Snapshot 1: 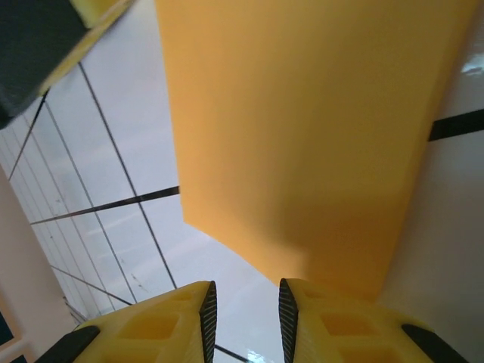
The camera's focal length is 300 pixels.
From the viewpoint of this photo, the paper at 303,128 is 8.5 cm away.
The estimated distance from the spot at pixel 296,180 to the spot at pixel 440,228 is 4.0 cm.
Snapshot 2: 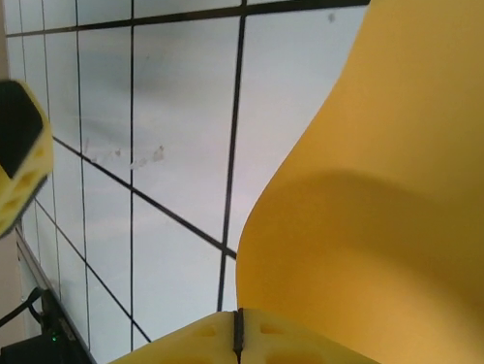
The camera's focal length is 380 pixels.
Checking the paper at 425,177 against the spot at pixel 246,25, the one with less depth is the paper at 425,177.
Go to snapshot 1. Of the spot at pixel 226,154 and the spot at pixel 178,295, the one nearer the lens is the spot at pixel 178,295.
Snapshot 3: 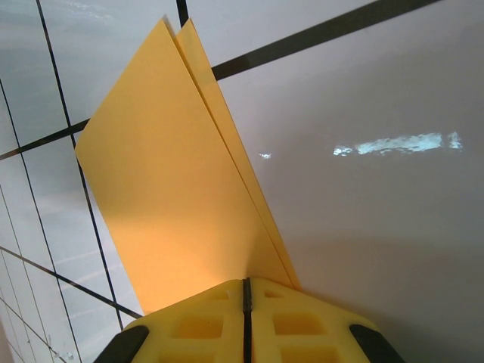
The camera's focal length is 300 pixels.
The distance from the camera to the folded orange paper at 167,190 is 11.0 cm.
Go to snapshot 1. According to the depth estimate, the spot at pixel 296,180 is 9.3 cm from the camera.
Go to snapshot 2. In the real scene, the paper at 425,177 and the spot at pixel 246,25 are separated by 8.9 cm, point to point.
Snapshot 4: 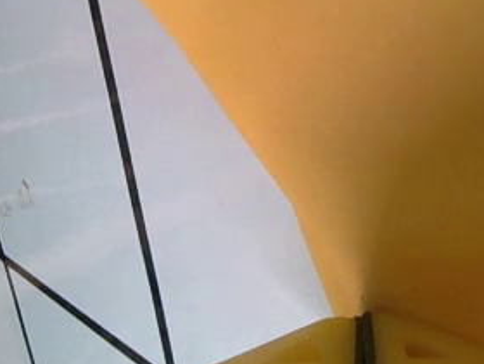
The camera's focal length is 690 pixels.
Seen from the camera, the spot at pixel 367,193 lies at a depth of 8.5 cm.
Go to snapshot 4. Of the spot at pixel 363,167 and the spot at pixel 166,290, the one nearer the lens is the spot at pixel 363,167.
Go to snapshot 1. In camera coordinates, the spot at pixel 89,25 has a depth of 8.0 cm.
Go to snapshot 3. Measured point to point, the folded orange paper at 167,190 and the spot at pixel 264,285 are 5.0 cm apart.
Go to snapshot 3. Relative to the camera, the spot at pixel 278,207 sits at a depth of 8.1 cm.
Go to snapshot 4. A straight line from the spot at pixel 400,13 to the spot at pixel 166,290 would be 9.1 cm long.
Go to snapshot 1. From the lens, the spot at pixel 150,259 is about 20.7 cm away.
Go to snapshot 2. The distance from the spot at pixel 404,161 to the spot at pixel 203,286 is 12.5 cm.
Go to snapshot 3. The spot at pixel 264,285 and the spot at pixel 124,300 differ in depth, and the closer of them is the spot at pixel 264,285.
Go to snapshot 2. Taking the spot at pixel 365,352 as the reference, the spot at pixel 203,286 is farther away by 7.9 cm.
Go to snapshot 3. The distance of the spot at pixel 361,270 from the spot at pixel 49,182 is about 20.0 cm.
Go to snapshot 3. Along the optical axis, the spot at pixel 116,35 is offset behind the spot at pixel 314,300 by 3.4 cm.
